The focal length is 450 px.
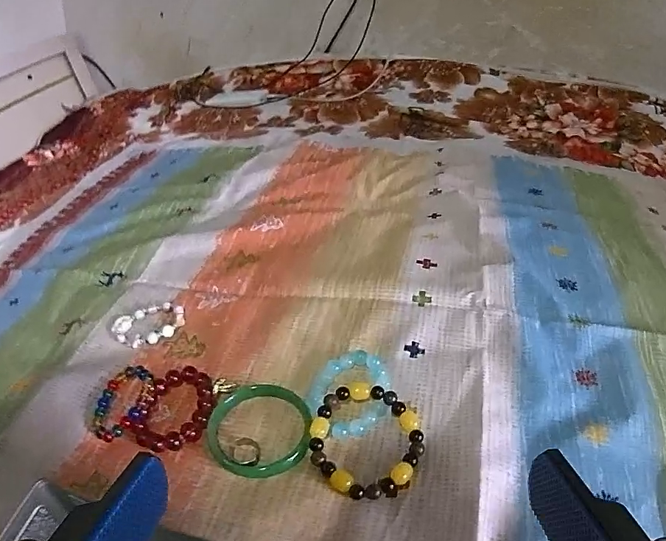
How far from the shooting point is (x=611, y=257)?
439mm

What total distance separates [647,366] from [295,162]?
547 mm

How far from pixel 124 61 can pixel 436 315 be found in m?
1.251

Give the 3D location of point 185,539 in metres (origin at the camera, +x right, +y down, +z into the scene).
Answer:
(-0.066, 0.113, 0.163)

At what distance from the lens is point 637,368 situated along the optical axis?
307 mm

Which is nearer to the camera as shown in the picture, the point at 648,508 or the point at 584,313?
the point at 648,508

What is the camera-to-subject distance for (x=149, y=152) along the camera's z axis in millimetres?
827

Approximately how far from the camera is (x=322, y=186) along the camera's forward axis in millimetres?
607

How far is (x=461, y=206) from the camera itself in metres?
0.532

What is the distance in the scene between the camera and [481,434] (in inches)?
10.72

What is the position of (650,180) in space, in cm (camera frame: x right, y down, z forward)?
(53.8, -17.6, 63.1)

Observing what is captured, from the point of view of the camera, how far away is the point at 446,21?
0.922 m

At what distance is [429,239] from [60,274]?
0.438 m

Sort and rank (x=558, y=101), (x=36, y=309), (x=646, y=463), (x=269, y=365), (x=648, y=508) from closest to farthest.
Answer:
1. (x=648, y=508)
2. (x=646, y=463)
3. (x=269, y=365)
4. (x=36, y=309)
5. (x=558, y=101)

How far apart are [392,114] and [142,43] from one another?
2.620 feet

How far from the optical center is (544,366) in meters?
0.319

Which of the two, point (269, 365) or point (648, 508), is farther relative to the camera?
point (269, 365)

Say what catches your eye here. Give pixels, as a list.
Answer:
- bracelets [258, 428]
